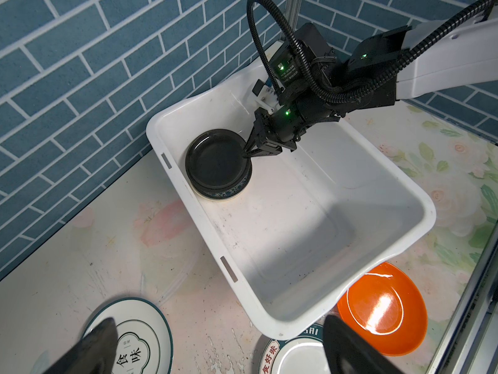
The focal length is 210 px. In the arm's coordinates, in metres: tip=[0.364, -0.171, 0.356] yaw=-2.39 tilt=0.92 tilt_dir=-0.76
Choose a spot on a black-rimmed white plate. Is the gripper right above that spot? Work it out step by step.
Black-rimmed white plate: pixel (144, 348)
Where the gripper would land: (229, 317)
Gap right in the image ≈ -0.159 m
Gap up in the image ≈ -0.047 m
Image right, in the arm's axes = (cos(yaw), sin(yaw)) = (cos(-2.39), sin(-2.39)) = (-0.731, -0.683)
Image up, in the arm's axes = (-sin(yaw), cos(yaw)) = (0.683, -0.731)
Move = gap right * image right + gap up * image up = -0.159 * (-0.731, -0.683) + (-0.047) * (0.683, -0.731) = (0.084, 0.143) m
Target = tip + move = (0.364, -0.171) + (0.084, 0.143) = (0.448, -0.028) m
Length of the move = sqrt(0.084^2 + 0.143^2) = 0.166 m
Lined up (within 0.02 m)? 0.166 >= 0.02, so no
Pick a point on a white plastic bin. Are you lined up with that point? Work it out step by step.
White plastic bin: pixel (329, 211)
Where the gripper would land: (229, 317)
Gap right in the image ≈ 0.226 m
Gap up in the image ≈ 0.194 m
Image right, in the arm's axes = (cos(yaw), sin(yaw)) = (cos(-2.39), sin(-2.39)) = (-0.731, -0.683)
Image up, in the arm's axes = (-sin(yaw), cos(yaw)) = (0.683, -0.731)
Move = gap right * image right + gap up * image up = 0.226 * (-0.731, -0.683) + 0.194 * (0.683, -0.731) = (-0.033, -0.296) m
Target = tip + move = (0.364, -0.171) + (-0.033, -0.296) = (0.331, -0.467) m
Length of the move = sqrt((-0.033)^2 + (-0.296)^2) = 0.298 m
Lined up (within 0.02 m)? 0.298 >= 0.02, so no
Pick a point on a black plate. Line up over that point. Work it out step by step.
Black plate: pixel (219, 172)
Where the gripper would land: (229, 317)
Gap right in the image ≈ -0.015 m
Gap up in the image ≈ 0.278 m
Image right, in the arm's axes = (cos(yaw), sin(yaw)) = (cos(-2.39), sin(-2.39)) = (-0.731, -0.683)
Image up, in the arm's axes = (-sin(yaw), cos(yaw)) = (0.683, -0.731)
Move = gap right * image right + gap up * image up = -0.015 * (-0.731, -0.683) + 0.278 * (0.683, -0.731) = (0.201, -0.193) m
Target = tip + move = (0.364, -0.171) + (0.201, -0.193) = (0.565, -0.364) m
Length of the move = sqrt(0.201^2 + (-0.193)^2) = 0.279 m
Lined up already (within 0.02 m)? 0.279 >= 0.02, so no
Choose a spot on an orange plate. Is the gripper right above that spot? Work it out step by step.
Orange plate: pixel (381, 305)
Where the gripper would land: (229, 317)
Gap right in the image ≈ 0.284 m
Gap up in the image ≈ 0.017 m
Image right, in the arm's axes = (cos(yaw), sin(yaw)) = (cos(-2.39), sin(-2.39)) = (-0.731, -0.683)
Image up, in the arm's axes = (-sin(yaw), cos(yaw)) = (0.683, -0.731)
Move = gap right * image right + gap up * image up = 0.284 * (-0.731, -0.683) + 0.017 * (0.683, -0.731) = (-0.196, -0.206) m
Target = tip + move = (0.364, -0.171) + (-0.196, -0.206) = (0.168, -0.377) m
Length of the move = sqrt((-0.196)^2 + (-0.206)^2) = 0.284 m
Lined up (within 0.02 m)? 0.284 >= 0.02, so no
